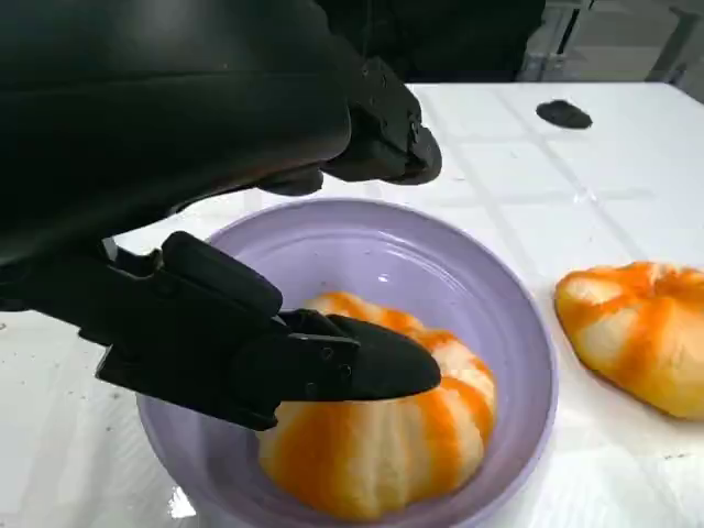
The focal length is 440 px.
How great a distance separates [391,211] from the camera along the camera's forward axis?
0.898 feet

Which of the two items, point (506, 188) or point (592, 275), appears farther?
point (506, 188)

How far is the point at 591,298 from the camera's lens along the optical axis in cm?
23.7

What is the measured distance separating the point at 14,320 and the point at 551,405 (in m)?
0.273

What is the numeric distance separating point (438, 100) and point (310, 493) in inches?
16.20

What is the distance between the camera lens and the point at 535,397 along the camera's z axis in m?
0.194

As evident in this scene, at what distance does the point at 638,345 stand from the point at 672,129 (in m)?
0.365

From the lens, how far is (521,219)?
326 millimetres

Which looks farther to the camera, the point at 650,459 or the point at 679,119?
the point at 679,119

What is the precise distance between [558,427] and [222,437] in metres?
0.158

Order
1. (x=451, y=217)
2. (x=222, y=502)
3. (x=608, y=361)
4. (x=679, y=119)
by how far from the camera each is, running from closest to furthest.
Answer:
1. (x=222, y=502)
2. (x=608, y=361)
3. (x=451, y=217)
4. (x=679, y=119)

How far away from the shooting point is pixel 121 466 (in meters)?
0.184

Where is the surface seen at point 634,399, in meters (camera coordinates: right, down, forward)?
(0.144, 0.070, 0.224)

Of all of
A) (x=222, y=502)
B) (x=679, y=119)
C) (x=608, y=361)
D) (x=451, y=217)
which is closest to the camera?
(x=222, y=502)

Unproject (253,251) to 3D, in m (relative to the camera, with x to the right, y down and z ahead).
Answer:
(-0.062, -0.009, 0.257)

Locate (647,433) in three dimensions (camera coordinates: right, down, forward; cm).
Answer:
(14.3, 8.3, 21.1)

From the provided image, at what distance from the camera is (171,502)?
0.176 metres

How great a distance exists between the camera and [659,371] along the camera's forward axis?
0.203 metres

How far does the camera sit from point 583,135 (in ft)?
1.395

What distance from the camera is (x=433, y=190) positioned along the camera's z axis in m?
0.344

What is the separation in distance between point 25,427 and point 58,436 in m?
0.016

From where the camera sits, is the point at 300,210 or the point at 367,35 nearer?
the point at 300,210

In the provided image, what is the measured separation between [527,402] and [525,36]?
1.955ft
